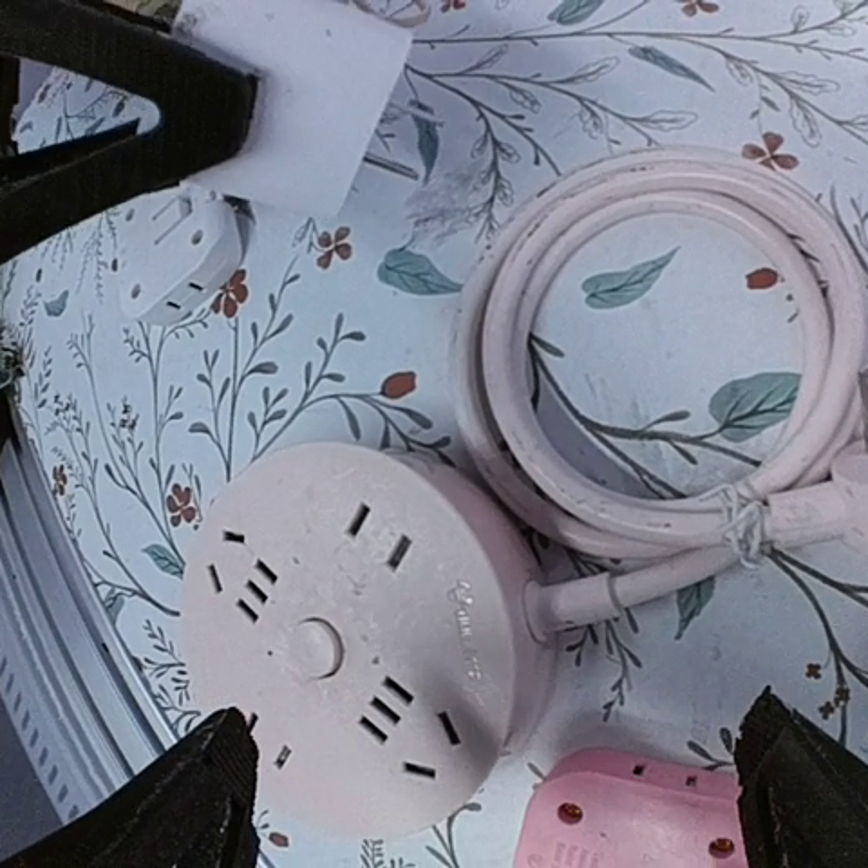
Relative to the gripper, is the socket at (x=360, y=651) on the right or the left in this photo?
Left.
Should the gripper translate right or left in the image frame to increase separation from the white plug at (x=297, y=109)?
Right.
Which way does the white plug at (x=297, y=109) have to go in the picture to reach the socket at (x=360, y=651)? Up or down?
Down.
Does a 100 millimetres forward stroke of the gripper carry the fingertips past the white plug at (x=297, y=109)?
Yes.
